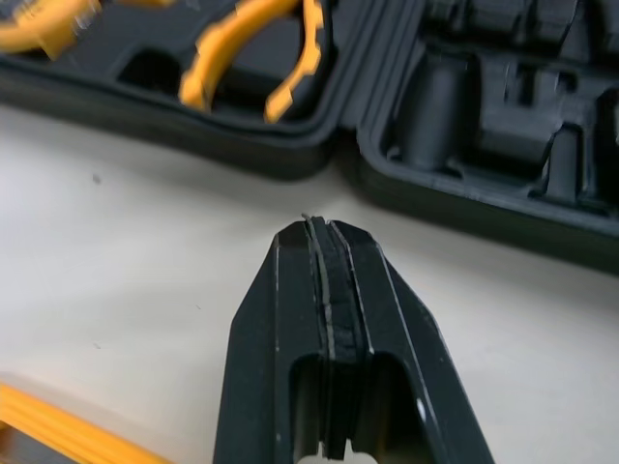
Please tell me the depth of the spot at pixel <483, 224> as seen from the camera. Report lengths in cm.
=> 12 cm from the camera.
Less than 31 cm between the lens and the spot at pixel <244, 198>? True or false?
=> true
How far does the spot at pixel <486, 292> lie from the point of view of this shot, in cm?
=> 12 cm.
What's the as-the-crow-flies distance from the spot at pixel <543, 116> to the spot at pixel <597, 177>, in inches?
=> About 1 in apart.
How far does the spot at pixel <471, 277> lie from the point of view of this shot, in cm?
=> Estimated at 12 cm.
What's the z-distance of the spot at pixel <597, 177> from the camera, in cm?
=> It's roughly 13 cm from the lens.
